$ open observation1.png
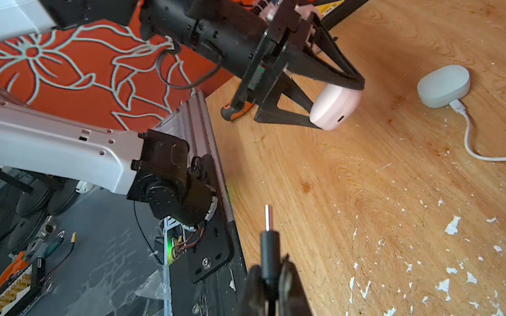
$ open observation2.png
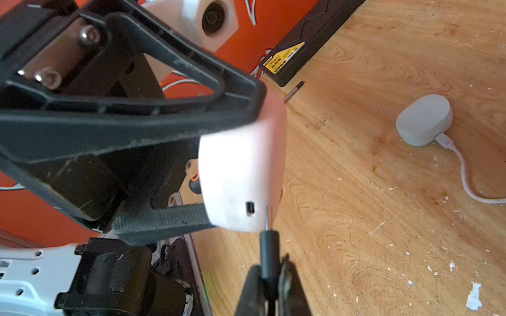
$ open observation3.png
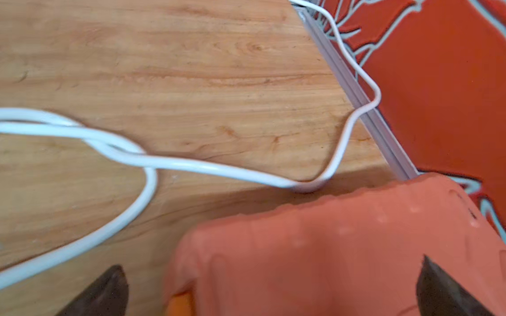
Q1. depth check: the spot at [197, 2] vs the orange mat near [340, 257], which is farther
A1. the spot at [197, 2]

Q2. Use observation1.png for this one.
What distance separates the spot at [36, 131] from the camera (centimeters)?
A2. 33.2 centimeters

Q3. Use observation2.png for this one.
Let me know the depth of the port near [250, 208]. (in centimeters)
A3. 10.9 centimeters

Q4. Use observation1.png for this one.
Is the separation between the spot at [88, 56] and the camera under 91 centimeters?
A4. yes

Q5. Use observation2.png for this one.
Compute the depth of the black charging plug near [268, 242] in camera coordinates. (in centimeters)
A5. 9.2 centimeters

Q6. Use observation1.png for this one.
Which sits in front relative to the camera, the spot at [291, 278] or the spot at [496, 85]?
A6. the spot at [291, 278]

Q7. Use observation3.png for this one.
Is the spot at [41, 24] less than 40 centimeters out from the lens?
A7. yes

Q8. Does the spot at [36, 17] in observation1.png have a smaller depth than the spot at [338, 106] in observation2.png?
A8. yes

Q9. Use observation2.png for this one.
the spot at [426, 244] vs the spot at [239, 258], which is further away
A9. the spot at [239, 258]

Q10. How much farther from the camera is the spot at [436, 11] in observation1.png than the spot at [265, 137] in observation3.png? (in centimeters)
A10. 18.5 centimeters

